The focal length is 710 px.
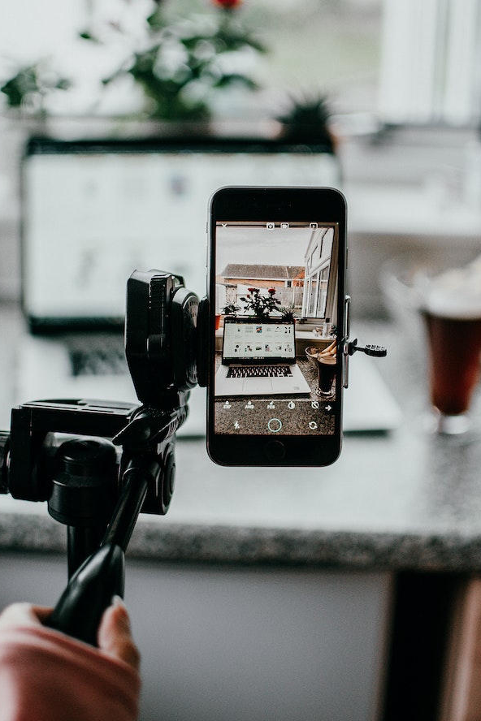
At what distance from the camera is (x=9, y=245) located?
3.91 feet

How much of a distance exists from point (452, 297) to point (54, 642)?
2.12 feet

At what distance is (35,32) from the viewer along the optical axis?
1.28 metres

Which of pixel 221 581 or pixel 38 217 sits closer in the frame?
pixel 221 581

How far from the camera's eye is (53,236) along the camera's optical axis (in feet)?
3.21

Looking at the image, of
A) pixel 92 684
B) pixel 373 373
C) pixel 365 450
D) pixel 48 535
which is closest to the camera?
pixel 92 684

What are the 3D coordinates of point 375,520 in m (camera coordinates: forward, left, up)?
(0.61, -0.12, -0.14)

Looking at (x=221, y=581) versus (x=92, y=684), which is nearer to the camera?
(x=92, y=684)

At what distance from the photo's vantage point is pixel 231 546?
607mm

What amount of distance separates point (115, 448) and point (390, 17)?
1.18 metres

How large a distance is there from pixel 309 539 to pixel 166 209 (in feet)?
1.84

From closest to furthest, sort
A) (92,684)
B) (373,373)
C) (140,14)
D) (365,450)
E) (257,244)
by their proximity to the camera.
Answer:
(92,684) → (257,244) → (365,450) → (373,373) → (140,14)

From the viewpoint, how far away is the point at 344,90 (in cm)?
131

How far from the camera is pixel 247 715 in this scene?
2.17 feet

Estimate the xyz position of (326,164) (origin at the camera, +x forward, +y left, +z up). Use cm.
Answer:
(102, -12, 28)

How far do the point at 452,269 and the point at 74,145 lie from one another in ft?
2.11

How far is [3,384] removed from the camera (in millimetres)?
858

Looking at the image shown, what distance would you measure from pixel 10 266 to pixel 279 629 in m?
0.81

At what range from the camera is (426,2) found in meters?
1.28

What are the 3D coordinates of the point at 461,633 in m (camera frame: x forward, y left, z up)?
(0.67, -0.21, -0.26)

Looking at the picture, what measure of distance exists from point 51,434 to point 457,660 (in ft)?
1.56

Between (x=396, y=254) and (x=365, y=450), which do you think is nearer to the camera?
(x=365, y=450)

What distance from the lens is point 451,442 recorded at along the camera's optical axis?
78cm
